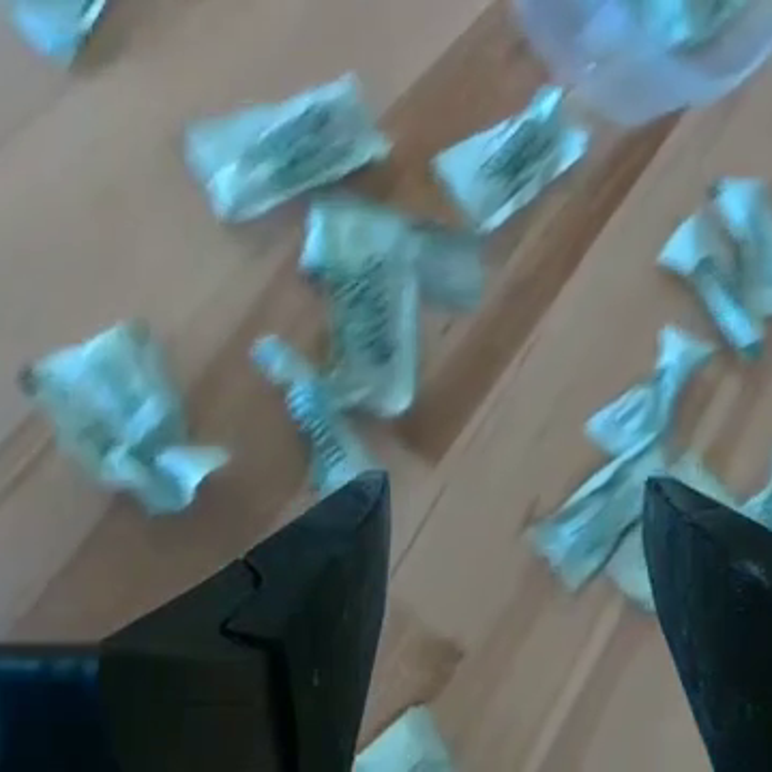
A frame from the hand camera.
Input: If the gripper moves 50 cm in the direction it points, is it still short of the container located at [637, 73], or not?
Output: no
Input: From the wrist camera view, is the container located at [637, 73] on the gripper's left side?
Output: no
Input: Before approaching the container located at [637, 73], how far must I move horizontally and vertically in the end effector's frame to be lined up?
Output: 6.1 cm right / 8.2 cm up
